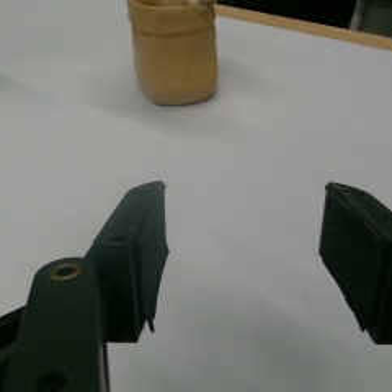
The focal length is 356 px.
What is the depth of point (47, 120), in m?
0.290
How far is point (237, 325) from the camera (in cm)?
16.8
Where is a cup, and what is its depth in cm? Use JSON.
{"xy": [173, 53], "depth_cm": 27.0}
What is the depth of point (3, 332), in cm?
6.6
